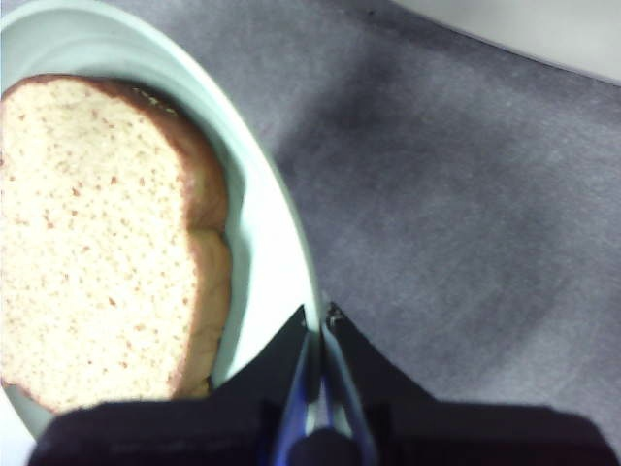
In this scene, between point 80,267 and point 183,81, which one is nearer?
point 183,81

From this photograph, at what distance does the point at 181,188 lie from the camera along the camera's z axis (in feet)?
0.46

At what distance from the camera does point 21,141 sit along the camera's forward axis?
0.16 meters

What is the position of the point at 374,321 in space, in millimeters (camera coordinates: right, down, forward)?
(33, 53, 256)

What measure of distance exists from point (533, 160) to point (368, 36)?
0.14m

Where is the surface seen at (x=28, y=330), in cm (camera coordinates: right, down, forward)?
(-11.9, 4.1, 18.1)

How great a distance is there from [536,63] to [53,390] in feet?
0.94

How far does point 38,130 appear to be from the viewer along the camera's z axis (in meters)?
0.16

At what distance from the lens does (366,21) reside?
29.7 cm

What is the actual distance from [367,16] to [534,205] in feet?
0.55

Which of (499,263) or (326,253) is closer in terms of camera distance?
(499,263)

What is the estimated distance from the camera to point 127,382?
164mm

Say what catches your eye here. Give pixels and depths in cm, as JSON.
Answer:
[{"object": "plate", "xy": [267, 223], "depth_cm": 14.1}, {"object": "bread", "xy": [98, 234], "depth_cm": 15.9}]

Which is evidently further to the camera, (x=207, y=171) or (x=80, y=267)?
(x=80, y=267)

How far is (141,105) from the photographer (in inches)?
5.65

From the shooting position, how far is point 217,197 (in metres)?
0.15

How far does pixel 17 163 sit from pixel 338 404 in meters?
0.15

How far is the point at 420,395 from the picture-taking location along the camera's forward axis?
8.3cm
